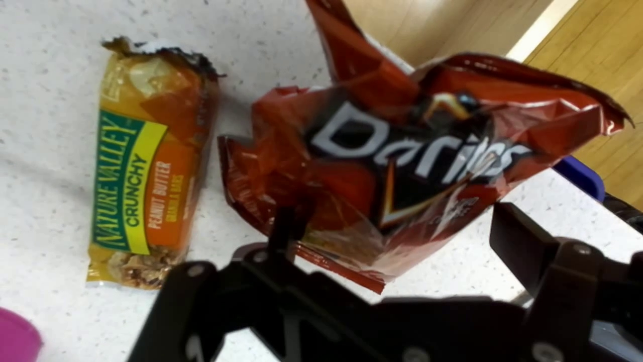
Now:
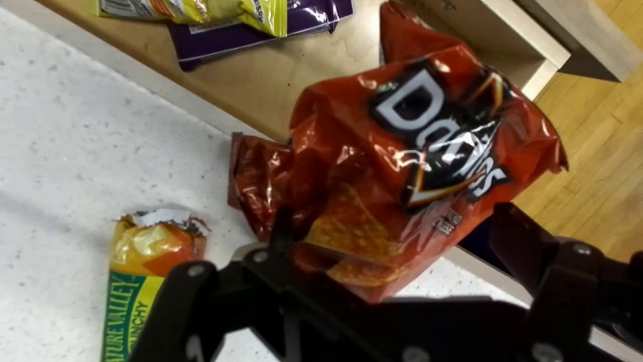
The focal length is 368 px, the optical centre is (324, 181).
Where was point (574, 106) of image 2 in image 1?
[623, 38]
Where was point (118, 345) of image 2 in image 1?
[112, 207]
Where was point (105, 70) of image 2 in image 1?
out of view
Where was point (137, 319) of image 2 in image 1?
[134, 176]
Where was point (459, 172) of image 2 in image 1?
moved
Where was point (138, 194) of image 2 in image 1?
[126, 24]
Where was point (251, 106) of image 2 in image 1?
out of view
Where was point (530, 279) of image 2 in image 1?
on the gripper
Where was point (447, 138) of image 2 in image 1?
moved
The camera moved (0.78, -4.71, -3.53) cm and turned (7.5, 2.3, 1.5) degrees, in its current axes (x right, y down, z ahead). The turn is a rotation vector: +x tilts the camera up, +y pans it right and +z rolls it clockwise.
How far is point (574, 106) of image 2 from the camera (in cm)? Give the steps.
Match in image 1: (623, 38)
Lens distortion: small
With the camera's turn undone = (623, 38) rotated by (-7.5, -2.3, -1.5) degrees = (585, 87)
Disparity in y = 87 - 106 = -19 px
Pixels from centre = 87 - 181 = -94 px
Depth = (focal length · move down - pixels from centre · move ahead) / disparity = (368 · (-4.71) - (-94) · (-3.53)) / (-19) = (-1733.28 - 331.82) / (-19) = -2065.1 / (-19) = 108.7 cm
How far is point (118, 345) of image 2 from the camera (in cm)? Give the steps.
Match in image 1: (112, 207)
Lens distortion: small
With the camera's turn undone = (112, 207) rotated by (-7.5, -2.3, -1.5) degrees = (89, 263)
Disparity in y = 263 - 345 = -82 px
Pixels from centre = 263 - 181 = 82 px
Depth = (focal length · move down - pixels from centre · move ahead) / disparity = (368 · (-4.71) - 82 · (-3.53)) / (-82) = (-1733.28 - (-289.46)) / (-82) = -1443.82 / (-82) = 17.6 cm
